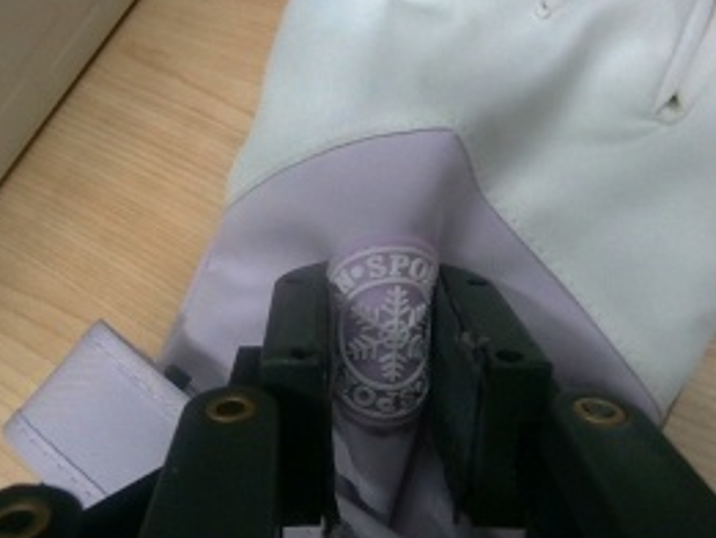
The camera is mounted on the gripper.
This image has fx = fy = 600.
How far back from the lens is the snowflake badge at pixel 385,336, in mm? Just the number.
92

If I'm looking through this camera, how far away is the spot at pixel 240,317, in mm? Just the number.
116

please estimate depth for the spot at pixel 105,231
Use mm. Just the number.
203

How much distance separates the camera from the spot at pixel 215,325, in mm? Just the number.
120

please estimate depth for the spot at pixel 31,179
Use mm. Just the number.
218

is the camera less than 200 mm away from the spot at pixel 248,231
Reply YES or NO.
YES

